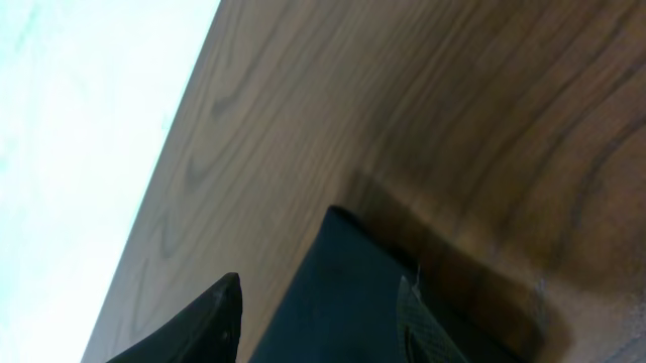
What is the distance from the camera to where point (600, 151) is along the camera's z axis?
11.2 cm

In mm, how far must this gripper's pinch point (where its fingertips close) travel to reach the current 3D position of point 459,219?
79

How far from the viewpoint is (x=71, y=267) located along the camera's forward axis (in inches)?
15.99

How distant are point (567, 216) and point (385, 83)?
0.102 m

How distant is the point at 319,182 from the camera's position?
0.661 feet

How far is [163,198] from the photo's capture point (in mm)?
359

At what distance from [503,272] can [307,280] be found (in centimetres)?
11.1

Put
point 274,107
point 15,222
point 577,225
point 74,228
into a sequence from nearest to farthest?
point 577,225
point 274,107
point 15,222
point 74,228

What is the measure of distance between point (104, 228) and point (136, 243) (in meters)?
0.041

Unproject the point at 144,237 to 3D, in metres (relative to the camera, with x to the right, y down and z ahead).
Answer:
(-0.209, 0.069, 0.389)

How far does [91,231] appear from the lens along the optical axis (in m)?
0.389

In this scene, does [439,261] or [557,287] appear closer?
[557,287]

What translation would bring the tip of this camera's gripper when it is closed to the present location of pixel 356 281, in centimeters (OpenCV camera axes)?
(2.0, 2.0, 8.1)

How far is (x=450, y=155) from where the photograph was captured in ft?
0.483

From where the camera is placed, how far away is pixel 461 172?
0.143 meters

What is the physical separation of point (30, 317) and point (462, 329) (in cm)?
56.2

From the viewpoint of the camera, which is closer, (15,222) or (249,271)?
(249,271)

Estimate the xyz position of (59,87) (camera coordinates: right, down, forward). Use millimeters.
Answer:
(-222, -79, 276)

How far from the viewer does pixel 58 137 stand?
302mm

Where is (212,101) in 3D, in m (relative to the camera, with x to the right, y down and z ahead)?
(-0.098, -0.072, 0.298)

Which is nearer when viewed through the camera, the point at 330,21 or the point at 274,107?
the point at 330,21

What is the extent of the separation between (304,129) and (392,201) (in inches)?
3.14

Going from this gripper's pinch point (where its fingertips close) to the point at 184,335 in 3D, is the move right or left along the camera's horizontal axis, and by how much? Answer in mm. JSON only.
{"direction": "left", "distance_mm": 25}

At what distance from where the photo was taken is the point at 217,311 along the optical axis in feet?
0.238

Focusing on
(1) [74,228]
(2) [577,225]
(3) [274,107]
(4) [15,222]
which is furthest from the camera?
(1) [74,228]

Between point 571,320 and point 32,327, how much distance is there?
0.591 m

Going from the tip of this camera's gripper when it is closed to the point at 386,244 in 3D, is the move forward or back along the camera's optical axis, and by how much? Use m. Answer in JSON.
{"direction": "forward", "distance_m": 0.072}
